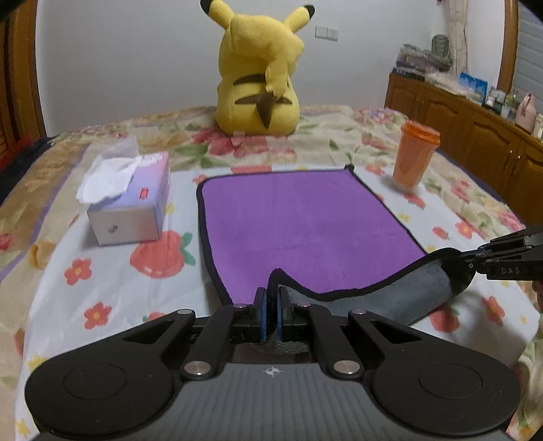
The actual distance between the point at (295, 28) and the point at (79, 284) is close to 32.8 in.
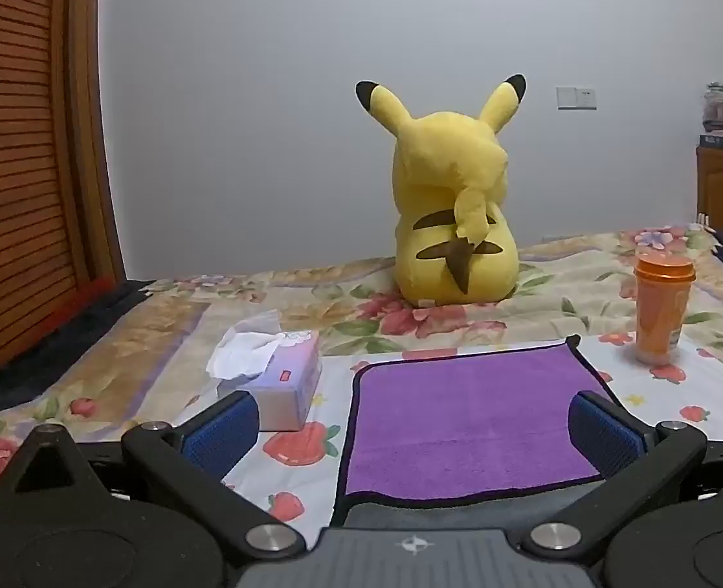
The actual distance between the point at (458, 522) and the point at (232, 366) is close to 11.8 in.
